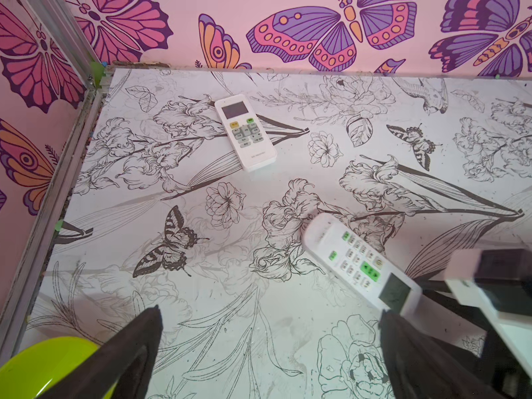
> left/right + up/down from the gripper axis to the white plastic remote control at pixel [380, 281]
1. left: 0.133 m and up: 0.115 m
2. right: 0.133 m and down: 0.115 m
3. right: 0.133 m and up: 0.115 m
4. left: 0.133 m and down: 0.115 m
2
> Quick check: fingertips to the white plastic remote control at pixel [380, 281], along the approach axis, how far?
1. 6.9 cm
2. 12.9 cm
2
